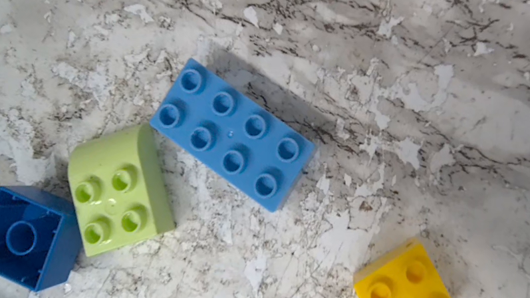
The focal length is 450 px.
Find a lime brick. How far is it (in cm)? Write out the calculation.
Position in the image: (117, 175)
Edges: (105, 136), (130, 243)
Size in pixels = √((130 - 105)² + (243 - 136)²) = 110 px
Physical size ≈ 4.4 cm
Distance from the camera = focal length · physical size / size in pixels = 450 · 4.4 / 110 = 18.0 cm
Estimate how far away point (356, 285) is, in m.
0.180
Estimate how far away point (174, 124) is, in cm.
18.3
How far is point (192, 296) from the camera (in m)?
0.201
